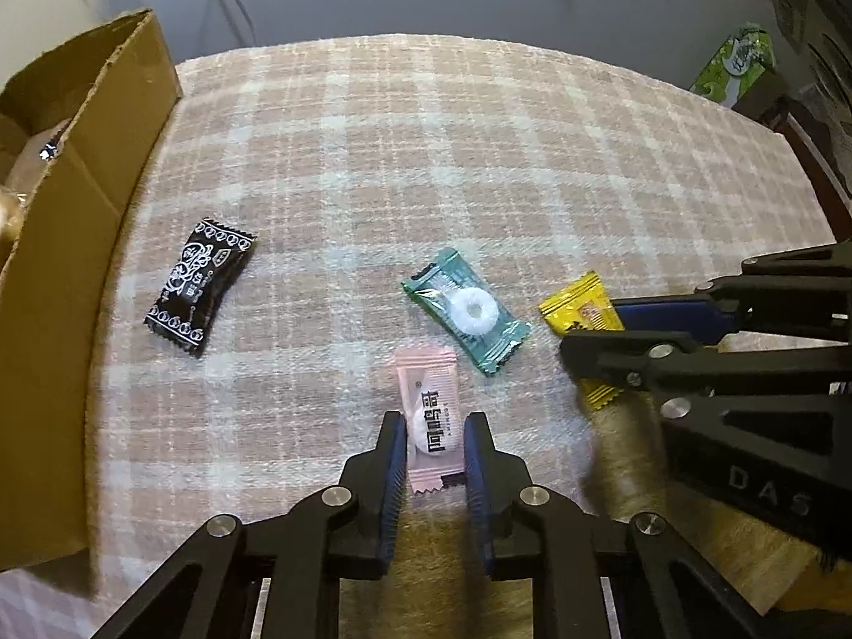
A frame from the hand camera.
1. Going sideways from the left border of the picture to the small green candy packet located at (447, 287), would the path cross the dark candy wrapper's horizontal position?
Yes
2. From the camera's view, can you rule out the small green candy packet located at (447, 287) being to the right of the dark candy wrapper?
No
